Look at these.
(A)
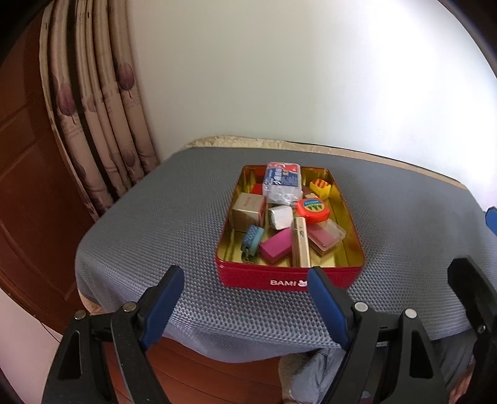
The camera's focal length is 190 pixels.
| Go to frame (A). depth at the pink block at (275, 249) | 24.8 centimetres |
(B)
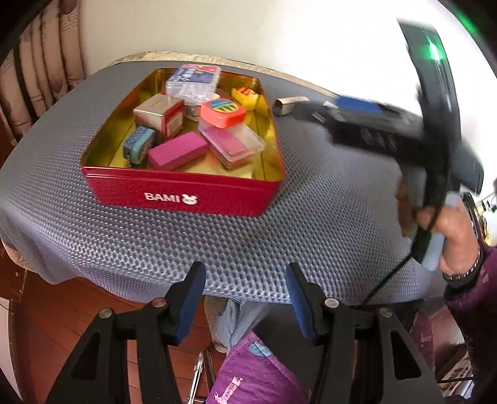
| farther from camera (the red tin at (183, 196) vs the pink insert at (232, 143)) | the pink insert |
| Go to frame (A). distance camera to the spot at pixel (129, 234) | 31.8 centimetres |
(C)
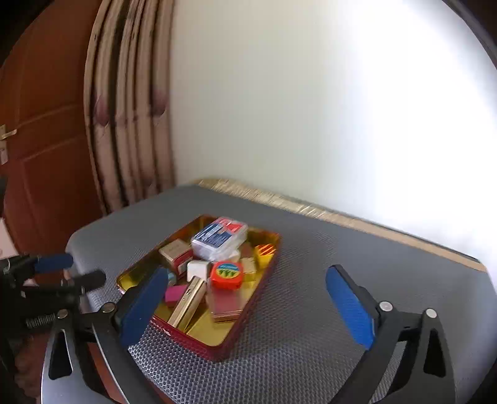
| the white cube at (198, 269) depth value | 26.9 centimetres |
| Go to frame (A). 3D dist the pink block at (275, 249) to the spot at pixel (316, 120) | 49.9 centimetres |
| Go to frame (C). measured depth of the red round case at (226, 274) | 25.7 centimetres |
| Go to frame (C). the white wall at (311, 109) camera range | 47.1 centimetres |
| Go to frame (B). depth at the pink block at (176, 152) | 18.0 centimetres |
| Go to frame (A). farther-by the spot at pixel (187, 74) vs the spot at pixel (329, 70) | 11.7 centimetres |
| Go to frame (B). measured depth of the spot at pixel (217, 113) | 18.8 centimetres |
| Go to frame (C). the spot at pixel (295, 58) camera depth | 41.9 centimetres |
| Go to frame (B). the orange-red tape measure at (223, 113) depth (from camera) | 18.9 centimetres |
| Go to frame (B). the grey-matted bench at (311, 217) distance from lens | 20.5 centimetres |
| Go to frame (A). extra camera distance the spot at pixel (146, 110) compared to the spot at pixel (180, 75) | 12.6 centimetres |
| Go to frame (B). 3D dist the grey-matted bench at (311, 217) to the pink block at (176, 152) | 16.1 centimetres |
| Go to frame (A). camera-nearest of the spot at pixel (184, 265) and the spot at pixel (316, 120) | the spot at pixel (184, 265) |
